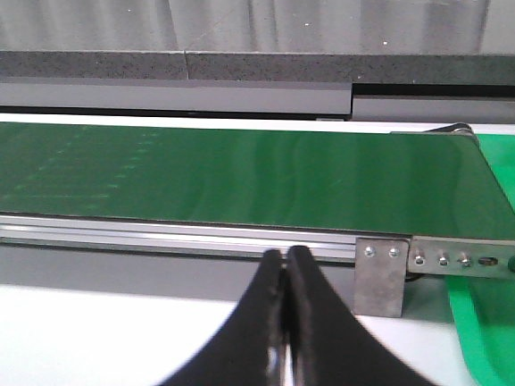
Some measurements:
If the hand keeps moving straight where it points, how far until the fingertips are level with the green tray at <512, 323>? (in cm)
Answer:
About 14.8 centimetres, forward only.
My fingers vs the green tray at <512, 323>: how far apart, left to right? (in cm)
Answer:
Maybe 15.3 centimetres right.
